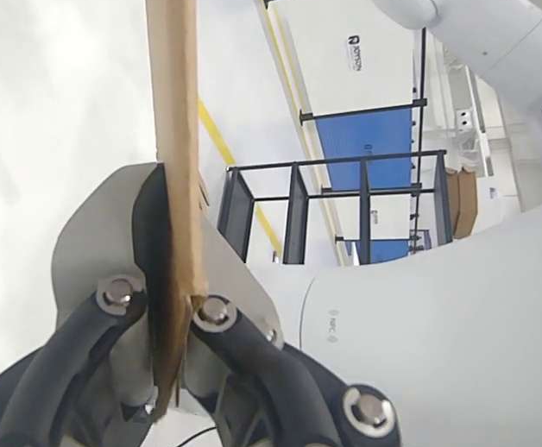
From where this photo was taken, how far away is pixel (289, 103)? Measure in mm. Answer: I'd estimate 3762 mm.
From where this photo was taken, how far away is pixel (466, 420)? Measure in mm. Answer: I'd estimate 416 mm.
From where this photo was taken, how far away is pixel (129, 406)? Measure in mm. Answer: I'd estimate 92 mm.
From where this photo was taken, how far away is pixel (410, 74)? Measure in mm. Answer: I'd estimate 3695 mm.
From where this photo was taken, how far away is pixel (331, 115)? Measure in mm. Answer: I'd estimate 3965 mm.
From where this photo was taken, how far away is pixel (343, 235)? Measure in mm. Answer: I'd estimate 4958 mm.
